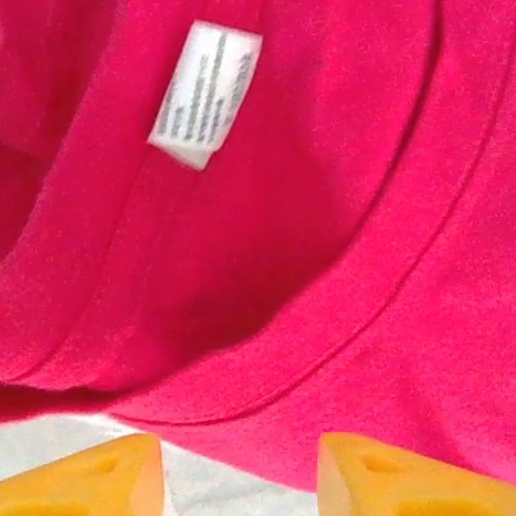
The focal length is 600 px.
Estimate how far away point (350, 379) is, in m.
0.14
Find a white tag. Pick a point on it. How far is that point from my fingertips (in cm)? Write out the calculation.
Where the fingertips would meet: at (240, 465), depth ≈ 9.3 cm
White tag: at (203, 93), depth ≈ 11.6 cm
Ahead = object depth − fingertip depth = 11.6 − 9.3 = 2.3 cm
Right of the fingertips ≈ -0.7 cm
Down from the fingertips ≈ -6.3 cm
Distance = √(ahead² + right² + down²) = √(2.3² + (-0.7)² + (-6.3)²) = 6.7 cm
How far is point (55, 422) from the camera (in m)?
0.16
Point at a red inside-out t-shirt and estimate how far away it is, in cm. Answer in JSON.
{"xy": [489, 177], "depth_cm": 13.6}
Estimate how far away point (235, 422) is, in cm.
14.4
